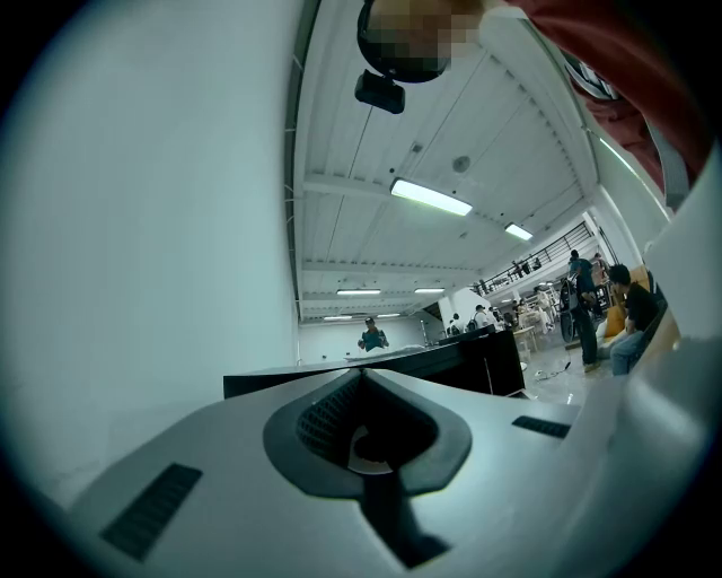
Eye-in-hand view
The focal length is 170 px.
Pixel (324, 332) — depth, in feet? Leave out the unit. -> 17.2
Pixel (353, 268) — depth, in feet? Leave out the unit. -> 12.7
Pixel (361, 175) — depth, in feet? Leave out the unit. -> 6.7
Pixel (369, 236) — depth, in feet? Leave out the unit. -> 10.3
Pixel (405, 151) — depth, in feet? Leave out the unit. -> 5.7
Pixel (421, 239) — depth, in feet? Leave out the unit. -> 10.9
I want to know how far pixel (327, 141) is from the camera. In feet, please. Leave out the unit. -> 5.1
